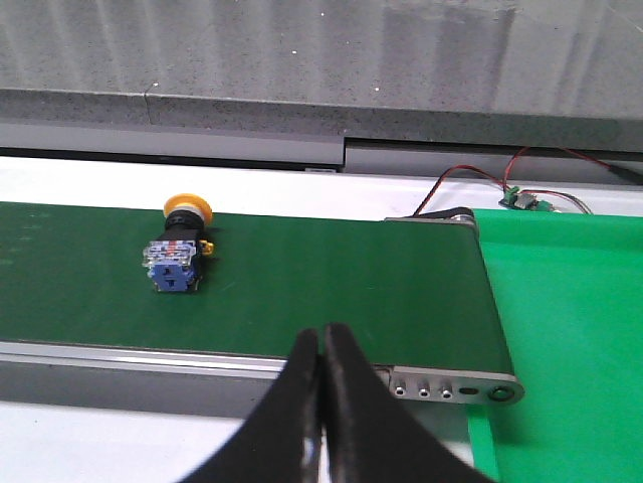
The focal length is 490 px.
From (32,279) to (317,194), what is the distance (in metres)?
0.305

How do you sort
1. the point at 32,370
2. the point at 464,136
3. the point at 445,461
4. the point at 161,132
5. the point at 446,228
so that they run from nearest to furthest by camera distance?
the point at 445,461 < the point at 32,370 < the point at 446,228 < the point at 464,136 < the point at 161,132

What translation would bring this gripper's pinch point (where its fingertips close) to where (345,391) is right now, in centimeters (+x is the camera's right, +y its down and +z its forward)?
(0.1, -0.5, -3.3)

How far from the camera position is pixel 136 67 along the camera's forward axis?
61.5 centimetres

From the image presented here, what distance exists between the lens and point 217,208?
1.801 feet

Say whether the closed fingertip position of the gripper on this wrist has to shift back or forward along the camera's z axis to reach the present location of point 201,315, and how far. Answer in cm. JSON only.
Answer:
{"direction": "forward", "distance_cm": 22.4}

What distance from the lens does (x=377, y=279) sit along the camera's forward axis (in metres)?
0.372

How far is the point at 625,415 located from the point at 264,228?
30.3cm

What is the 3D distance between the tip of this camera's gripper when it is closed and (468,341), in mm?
233

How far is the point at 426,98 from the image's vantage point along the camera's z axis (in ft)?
1.861

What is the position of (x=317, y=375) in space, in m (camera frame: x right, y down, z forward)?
(0.000, 0.026, 0.089)

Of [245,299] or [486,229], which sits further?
[486,229]

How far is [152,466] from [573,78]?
2.032ft

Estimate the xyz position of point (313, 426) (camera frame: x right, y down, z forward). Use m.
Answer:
(-0.001, 0.030, 0.077)

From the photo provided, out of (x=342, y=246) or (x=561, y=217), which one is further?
(x=561, y=217)

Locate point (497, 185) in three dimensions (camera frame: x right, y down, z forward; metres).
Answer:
(0.215, -0.053, 0.596)

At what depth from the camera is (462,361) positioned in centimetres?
31.2

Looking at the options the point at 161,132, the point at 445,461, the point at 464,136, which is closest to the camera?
the point at 445,461

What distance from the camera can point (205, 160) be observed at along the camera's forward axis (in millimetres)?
623

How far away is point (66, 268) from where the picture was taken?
1.226ft

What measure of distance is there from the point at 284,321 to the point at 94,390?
0.143 meters

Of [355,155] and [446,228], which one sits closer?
[446,228]

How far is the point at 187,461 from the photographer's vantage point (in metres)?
0.336

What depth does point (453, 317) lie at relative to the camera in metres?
0.342

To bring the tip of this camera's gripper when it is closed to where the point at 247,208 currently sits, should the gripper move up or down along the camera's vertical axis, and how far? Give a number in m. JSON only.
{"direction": "up", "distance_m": 0.055}

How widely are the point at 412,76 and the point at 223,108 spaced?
23.7 cm

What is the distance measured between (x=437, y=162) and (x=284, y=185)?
188 mm
